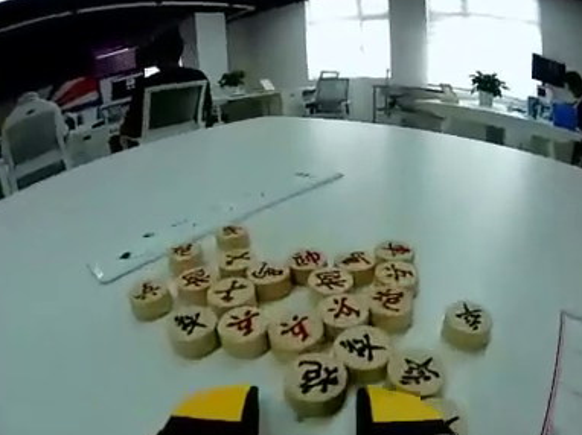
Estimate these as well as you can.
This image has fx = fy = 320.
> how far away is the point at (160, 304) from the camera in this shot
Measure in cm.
17.2 centimeters
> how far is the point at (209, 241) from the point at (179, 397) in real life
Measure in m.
0.146 meters
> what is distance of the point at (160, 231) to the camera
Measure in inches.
10.8 inches
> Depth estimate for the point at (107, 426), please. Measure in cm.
10.2 centimeters
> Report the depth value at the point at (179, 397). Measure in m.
0.121 meters
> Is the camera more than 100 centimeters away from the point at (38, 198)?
no
